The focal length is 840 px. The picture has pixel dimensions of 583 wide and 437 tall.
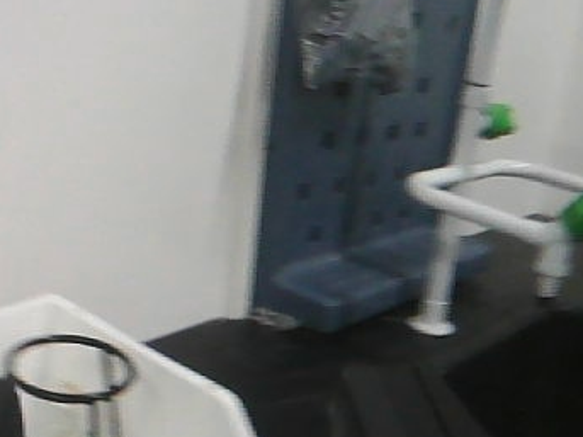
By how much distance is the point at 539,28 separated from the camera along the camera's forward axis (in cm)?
142.0

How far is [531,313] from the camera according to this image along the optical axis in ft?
3.59

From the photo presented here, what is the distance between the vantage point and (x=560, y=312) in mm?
1119

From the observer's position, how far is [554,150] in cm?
155.3

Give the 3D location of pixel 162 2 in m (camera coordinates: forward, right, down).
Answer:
(0.733, -0.113, -0.189)

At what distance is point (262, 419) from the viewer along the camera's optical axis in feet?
2.43

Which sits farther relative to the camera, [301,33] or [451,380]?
[451,380]

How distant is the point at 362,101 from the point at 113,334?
495mm

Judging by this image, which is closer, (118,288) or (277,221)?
(118,288)

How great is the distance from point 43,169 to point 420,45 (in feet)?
1.80

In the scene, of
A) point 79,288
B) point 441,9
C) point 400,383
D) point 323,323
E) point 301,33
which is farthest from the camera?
point 441,9

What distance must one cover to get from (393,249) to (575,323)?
0.25m

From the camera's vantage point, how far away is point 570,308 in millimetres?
1128

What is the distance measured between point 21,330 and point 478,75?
0.54 metres

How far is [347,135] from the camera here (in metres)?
0.98

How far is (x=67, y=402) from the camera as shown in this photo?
47.4 centimetres

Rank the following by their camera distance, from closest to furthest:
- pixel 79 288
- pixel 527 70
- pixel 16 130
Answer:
pixel 16 130 < pixel 79 288 < pixel 527 70

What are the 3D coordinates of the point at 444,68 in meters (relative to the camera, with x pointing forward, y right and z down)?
(1.123, 0.194, -0.192)

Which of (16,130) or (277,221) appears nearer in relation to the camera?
(16,130)

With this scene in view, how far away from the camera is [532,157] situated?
1545 mm

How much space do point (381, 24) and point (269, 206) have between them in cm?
21.6

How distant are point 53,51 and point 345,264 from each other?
47.7 centimetres

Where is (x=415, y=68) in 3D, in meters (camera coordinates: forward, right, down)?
(1.065, 0.150, -0.183)
